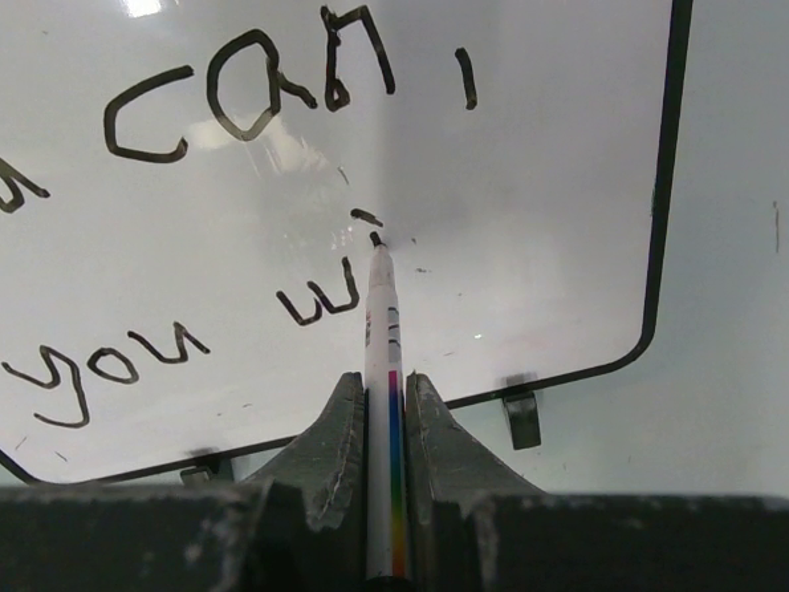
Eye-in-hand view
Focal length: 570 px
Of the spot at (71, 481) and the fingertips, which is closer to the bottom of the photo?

The spot at (71, 481).

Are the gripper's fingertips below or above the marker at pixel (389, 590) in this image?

Above.

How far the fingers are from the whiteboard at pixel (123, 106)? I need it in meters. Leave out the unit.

0.110

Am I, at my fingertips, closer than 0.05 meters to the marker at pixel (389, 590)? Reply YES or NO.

NO.

